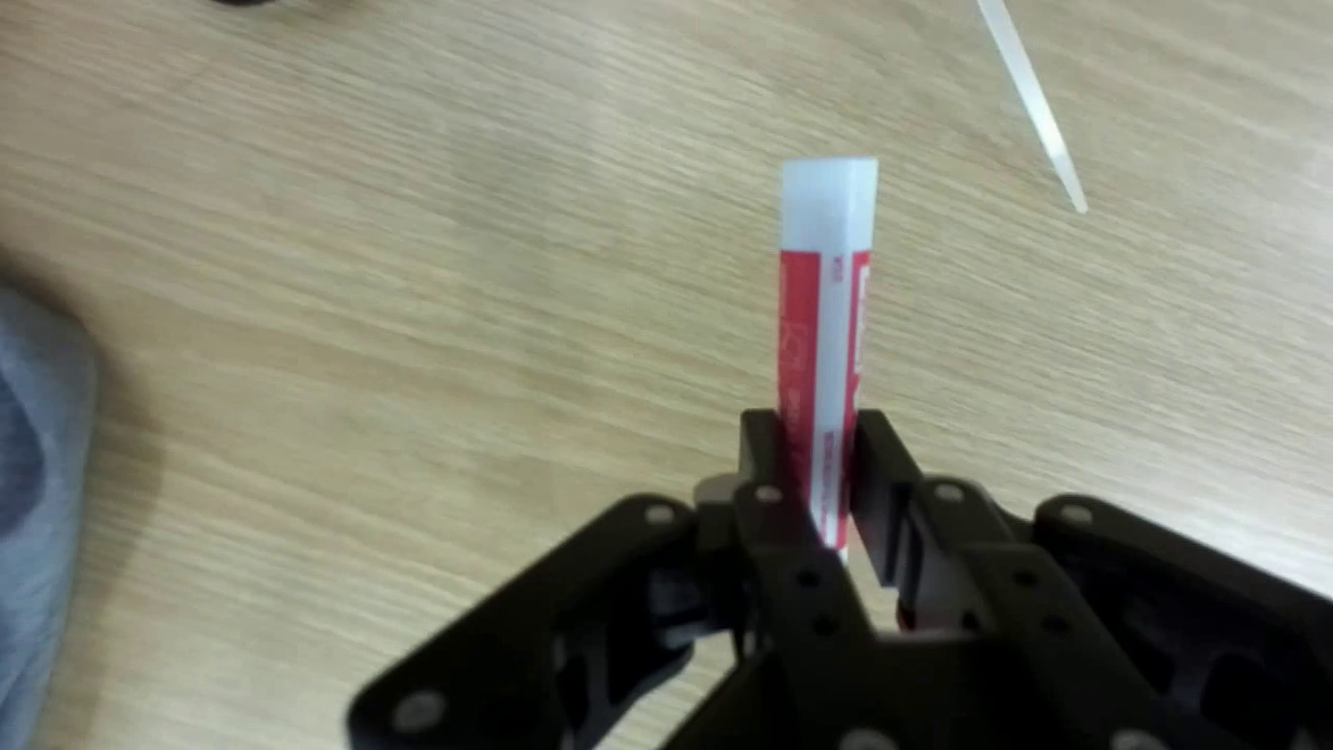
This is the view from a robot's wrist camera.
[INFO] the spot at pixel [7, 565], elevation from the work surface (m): 0.037
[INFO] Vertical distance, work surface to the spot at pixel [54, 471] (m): 0.036
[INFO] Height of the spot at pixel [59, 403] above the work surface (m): 0.030
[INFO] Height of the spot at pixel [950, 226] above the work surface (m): 0.000
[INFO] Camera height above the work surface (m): 0.226
